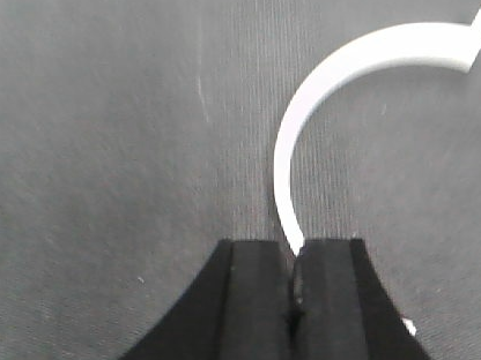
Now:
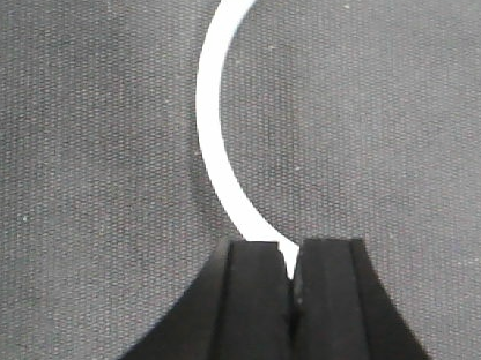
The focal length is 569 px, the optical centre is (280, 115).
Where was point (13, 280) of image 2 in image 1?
[129, 332]
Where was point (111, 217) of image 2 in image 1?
hidden
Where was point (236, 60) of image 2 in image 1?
[301, 152]
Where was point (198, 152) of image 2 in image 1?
[276, 222]
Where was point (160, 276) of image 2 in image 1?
hidden
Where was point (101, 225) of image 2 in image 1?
hidden
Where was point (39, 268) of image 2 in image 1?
[150, 321]
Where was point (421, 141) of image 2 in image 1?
[454, 209]
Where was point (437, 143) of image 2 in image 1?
[468, 211]
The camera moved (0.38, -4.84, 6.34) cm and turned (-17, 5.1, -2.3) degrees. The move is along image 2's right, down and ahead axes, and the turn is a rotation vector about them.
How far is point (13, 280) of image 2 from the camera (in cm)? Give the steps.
Match in image 1: (129, 332)
Lens distortion: small
With the camera's turn undone = (129, 332) rotated by (17, -5.1, 2.3) degrees = (80, 150)
Shift in y = 150 − 280 = -130 px
Pixels from centre = 150 − 115 = 35 px
Depth = (focal length × move down − pixels from centre × move ahead) / shift = (569 × (-4.84) − 35 × 6.34) / (-130) = (-2753.96 − 221.9) / (-130) = -2975.86 / (-130) = 22.9 cm
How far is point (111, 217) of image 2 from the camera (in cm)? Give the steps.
Match in image 1: hidden, so can't triangulate
Depth ≈ 22.9 cm
